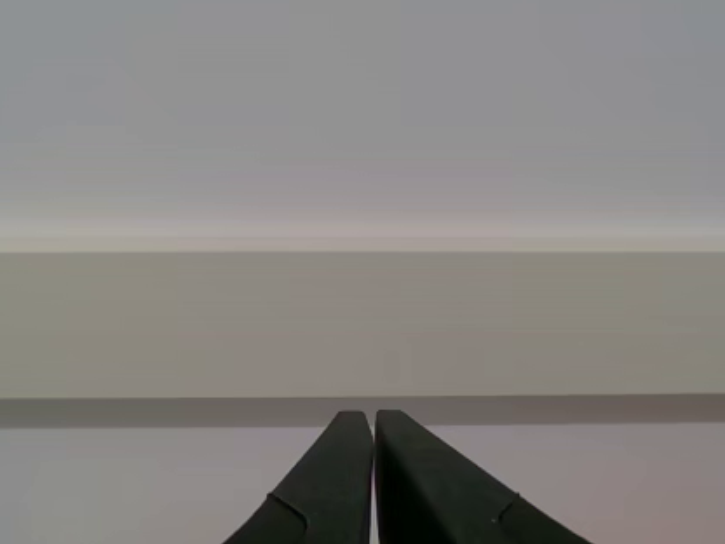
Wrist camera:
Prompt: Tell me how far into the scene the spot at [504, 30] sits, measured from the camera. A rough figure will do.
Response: Approx. 42 cm

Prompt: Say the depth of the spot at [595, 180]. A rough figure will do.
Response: Approx. 45 cm

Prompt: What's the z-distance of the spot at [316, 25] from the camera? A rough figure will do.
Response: Approx. 40 cm

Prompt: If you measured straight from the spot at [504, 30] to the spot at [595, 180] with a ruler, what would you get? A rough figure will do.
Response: Approx. 11 cm

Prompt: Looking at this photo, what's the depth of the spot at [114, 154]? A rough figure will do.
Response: Approx. 40 cm

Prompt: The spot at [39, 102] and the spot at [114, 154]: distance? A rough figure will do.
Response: Approx. 5 cm

